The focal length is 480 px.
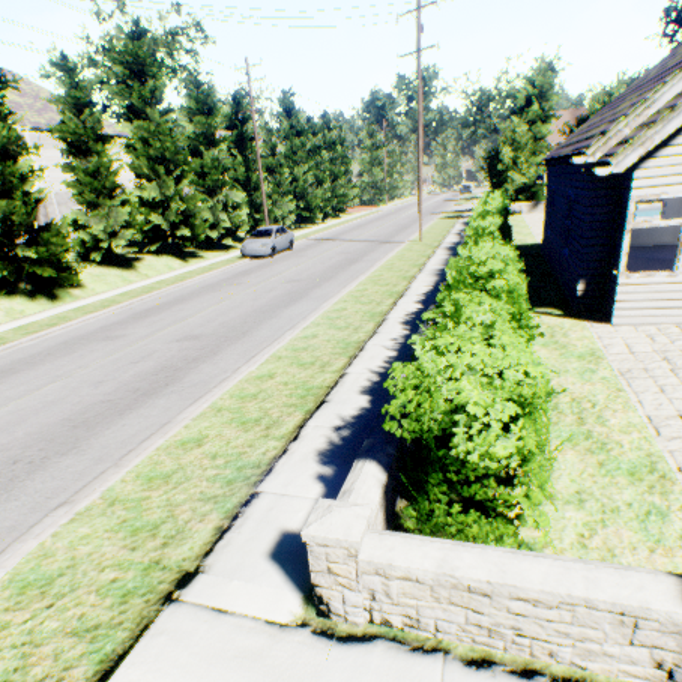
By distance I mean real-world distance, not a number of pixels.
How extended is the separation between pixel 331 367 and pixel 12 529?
5.93 metres

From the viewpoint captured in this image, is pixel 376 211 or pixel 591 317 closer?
pixel 591 317

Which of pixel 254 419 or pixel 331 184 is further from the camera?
pixel 331 184

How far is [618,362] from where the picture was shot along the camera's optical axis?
29.1 ft

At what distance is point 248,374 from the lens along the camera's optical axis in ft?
31.0

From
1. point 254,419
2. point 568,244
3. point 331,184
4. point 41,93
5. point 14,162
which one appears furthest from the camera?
point 331,184

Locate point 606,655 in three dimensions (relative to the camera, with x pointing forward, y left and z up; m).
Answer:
(3.14, -1.74, -2.09)

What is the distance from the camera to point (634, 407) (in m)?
7.18

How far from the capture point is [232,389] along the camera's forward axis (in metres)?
8.72

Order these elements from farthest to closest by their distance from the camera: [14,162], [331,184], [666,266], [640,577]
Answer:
1. [331,184]
2. [14,162]
3. [666,266]
4. [640,577]

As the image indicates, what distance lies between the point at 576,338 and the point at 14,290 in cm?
2028

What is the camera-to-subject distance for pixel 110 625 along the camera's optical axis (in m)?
3.66

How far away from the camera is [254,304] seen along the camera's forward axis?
16559mm

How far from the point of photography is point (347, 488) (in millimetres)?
4228

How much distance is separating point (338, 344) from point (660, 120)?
6852mm

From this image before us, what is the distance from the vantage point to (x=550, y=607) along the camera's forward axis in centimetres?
314

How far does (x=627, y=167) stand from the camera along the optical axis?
10612 mm

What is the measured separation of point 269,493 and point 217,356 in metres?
6.25

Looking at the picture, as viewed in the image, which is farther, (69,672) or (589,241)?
(589,241)

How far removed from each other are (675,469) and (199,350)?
377 inches

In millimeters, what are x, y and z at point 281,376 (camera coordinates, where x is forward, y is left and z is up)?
(9215, 1180, -711)

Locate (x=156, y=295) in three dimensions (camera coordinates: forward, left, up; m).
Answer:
(20.43, 8.00, 1.92)

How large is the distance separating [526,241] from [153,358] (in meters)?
19.9
